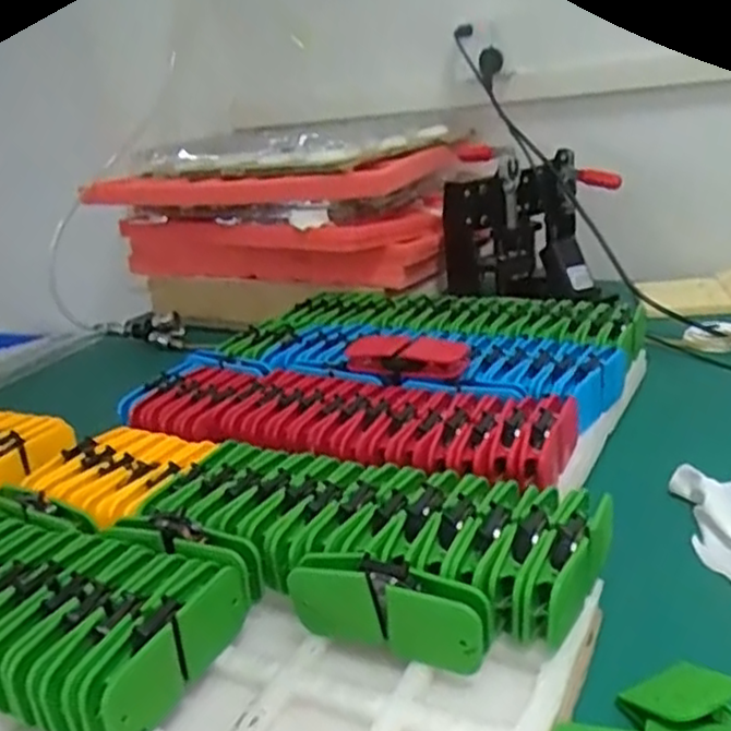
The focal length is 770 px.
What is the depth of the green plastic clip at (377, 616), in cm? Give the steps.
Opposite edges: (286, 578), (491, 635)
Physical span: about 12.1 cm
Span in the image = sqrt((491 - 286)^2 + (635 - 578)^2) = 213 px
Distance from the camera = focal length * physical span / span in the image = 770 * 12.1 / 213 = 43.7 cm
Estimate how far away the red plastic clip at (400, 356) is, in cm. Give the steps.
Opposite edges: (345, 353), (470, 359)
Physical span: about 11.7 cm
Span in the image = sqrt((470 - 345)^2 + (359 - 353)^2) = 125 px
Distance from the camera = focal length * physical span / span in the image = 770 * 11.7 / 125 = 72.1 cm
